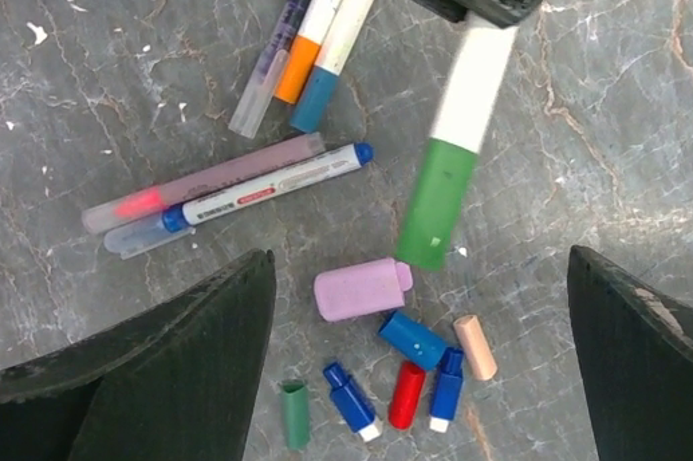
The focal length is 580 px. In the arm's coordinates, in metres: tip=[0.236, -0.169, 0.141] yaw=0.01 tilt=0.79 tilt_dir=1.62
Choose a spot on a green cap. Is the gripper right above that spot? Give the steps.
Green cap: at (448, 166)
Where the gripper would land: (419, 261)
Gap right in the image ≈ 0.007 m
Gap up in the image ≈ 0.025 m
Image right, in the arm's axes = (cos(yaw), sin(yaw)) = (cos(0.01), sin(0.01)) = (1.000, 0.010)
Image up, in the arm's axes = (-sin(yaw), cos(yaw)) = (-0.010, 1.000)
Move = gap right · image right + gap up · image up = 0.007 · (1.000, 0.010) + 0.025 · (-0.010, 1.000) = (0.007, 0.025) m
Target = tip + move = (0.236, -0.169) + (0.007, 0.025) = (0.243, -0.144) m
Length of the move = √(0.007² + 0.025²) = 0.026 m
Lined up (within 0.02 m)? 0.026 ≥ 0.02, so no
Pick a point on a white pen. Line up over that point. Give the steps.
White pen: at (168, 227)
Where the gripper would land: (419, 261)
Gap right in the image ≈ -0.125 m
Gap up in the image ≈ -0.009 m (as if seen from straight overhead; perspective puts the point's pixel above the landing spot)
Image right, in the arm's axes = (cos(yaw), sin(yaw)) = (cos(0.01), sin(0.01)) = (1.000, 0.010)
Image up, in the arm's axes = (-sin(yaw), cos(yaw)) = (-0.010, 1.000)
Move = gap right · image right + gap up · image up = -0.125 · (1.000, 0.010) + (-0.009) · (-0.010, 1.000) = (-0.125, -0.010) m
Target = tip + move = (0.236, -0.169) + (-0.125, -0.010) = (0.111, -0.179) m
Length of the move = √((-0.125)² + (-0.010)²) = 0.125 m
Lined up already (within 0.02 m)? 0.125 ≥ 0.02, so no
